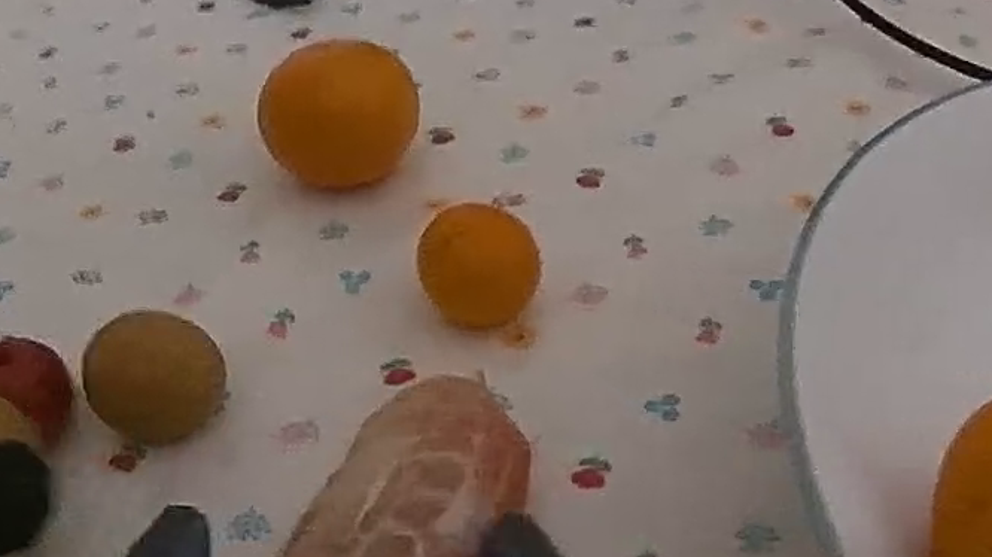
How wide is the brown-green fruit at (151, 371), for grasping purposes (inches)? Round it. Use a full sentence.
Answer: The estimated width of the brown-green fruit at (151, 371) is 1 inch.
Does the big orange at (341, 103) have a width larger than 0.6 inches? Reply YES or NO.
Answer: YES.
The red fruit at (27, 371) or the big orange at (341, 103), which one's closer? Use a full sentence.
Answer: Of the two, the big orange at (341, 103) and the red fruit at (27, 371), the one nearest the camera is the red fruit.
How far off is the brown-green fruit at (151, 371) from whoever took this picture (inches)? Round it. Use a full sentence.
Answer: The distance from the camera to the brown-green fruit at (151, 371) is 8 inches.
